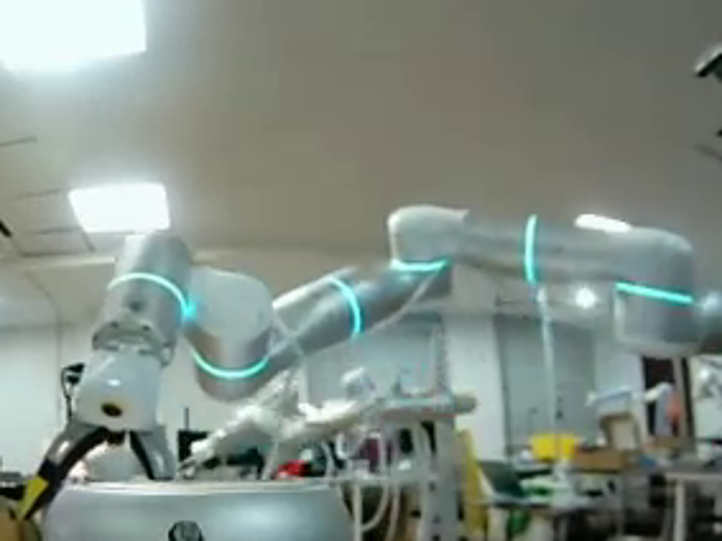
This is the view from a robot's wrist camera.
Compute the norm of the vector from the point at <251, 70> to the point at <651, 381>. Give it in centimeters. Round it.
501 centimeters.
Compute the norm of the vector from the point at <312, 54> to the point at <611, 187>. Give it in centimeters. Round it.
237 centimeters.
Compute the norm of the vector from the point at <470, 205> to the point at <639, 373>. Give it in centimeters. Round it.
295 centimeters.
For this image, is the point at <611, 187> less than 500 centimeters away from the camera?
Yes.
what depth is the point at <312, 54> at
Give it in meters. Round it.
2.27 meters.
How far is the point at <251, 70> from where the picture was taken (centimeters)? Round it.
231 centimeters.
